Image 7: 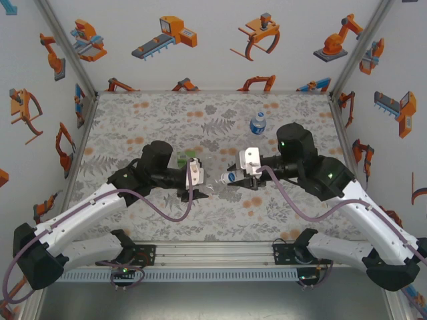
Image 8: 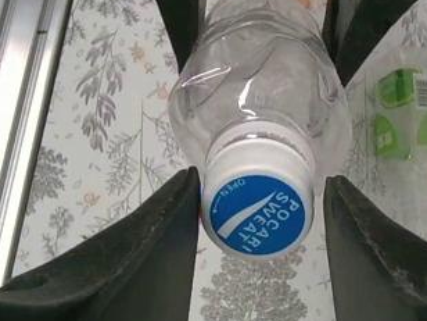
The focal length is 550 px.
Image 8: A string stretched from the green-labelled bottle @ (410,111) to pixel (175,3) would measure 31.4 centimetres.
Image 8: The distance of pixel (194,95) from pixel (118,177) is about 28.5 centimetres.
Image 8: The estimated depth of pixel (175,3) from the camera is 21.3 centimetres.
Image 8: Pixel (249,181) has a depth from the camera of 13.7 centimetres.
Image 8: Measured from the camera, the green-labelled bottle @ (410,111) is 46.3 centimetres away.
